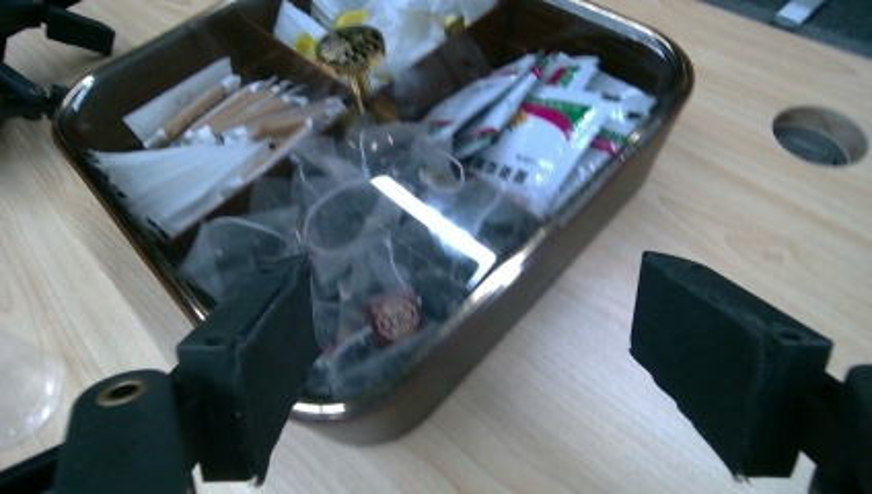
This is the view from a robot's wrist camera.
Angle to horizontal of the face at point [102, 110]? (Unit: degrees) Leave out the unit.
67
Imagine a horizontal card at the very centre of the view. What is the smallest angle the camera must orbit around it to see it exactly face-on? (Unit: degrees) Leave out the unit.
31
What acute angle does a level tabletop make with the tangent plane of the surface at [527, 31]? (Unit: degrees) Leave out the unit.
84
